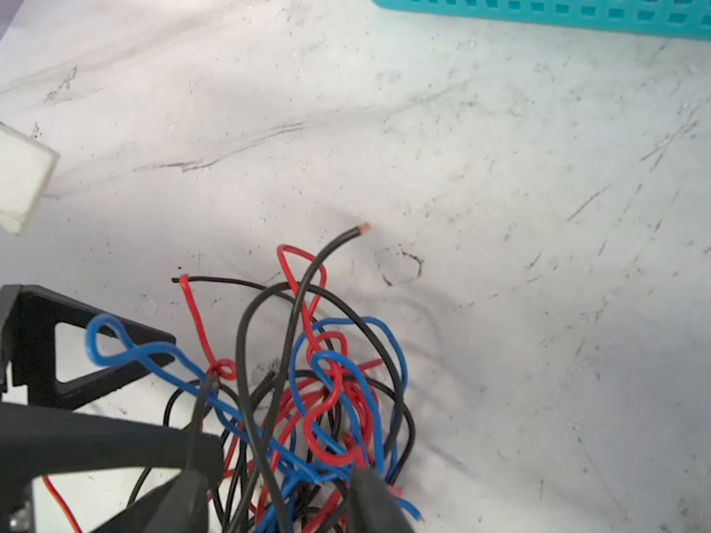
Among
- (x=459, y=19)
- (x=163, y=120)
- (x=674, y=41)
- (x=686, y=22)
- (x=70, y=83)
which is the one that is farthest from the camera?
(x=70, y=83)

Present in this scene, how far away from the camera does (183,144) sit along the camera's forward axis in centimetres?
30.1

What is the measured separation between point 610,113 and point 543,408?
0.129 meters

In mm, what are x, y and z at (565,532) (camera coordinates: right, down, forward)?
(75, 92, 188)

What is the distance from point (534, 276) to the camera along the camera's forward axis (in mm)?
214

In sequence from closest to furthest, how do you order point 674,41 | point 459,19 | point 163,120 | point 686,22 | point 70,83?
point 686,22 → point 674,41 → point 459,19 → point 163,120 → point 70,83

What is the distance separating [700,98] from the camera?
0.216m

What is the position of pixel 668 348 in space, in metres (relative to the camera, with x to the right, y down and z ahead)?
(0.116, 0.028, 0.195)

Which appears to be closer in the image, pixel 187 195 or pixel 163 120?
pixel 187 195

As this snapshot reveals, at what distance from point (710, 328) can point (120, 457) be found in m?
0.213

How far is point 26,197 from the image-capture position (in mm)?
121

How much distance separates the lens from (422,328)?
0.221m

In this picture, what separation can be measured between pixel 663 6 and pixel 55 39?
1.621ft

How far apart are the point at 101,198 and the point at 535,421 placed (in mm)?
311

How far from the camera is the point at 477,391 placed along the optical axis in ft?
0.683

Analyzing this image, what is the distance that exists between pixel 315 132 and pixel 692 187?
7.00 inches

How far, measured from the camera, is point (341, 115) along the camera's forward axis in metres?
0.267

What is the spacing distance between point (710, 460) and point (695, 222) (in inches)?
3.28

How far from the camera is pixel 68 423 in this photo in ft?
0.380

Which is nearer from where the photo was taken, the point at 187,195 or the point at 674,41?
the point at 674,41

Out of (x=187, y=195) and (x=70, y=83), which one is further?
(x=70, y=83)

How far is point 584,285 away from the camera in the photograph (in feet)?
0.683

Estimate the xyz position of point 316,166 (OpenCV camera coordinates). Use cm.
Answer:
(-2.5, -5.7, 26.2)
